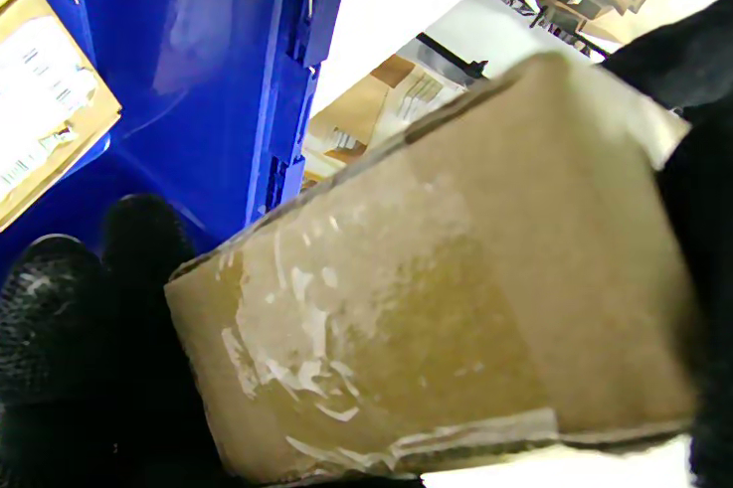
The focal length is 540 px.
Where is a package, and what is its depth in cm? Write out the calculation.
Pixel: (440, 325)
Edges: (414, 124), (458, 466)
Apparent size = sqrt((458 - 414)^2 + (466 - 124)^2) = 345 px
Physical size: about 4.7 cm
Depth = focal length * physical size / apparent size = 540 * 4.7 / 345 = 7.4 cm
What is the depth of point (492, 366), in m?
0.069
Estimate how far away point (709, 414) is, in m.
0.056
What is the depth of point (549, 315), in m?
0.063
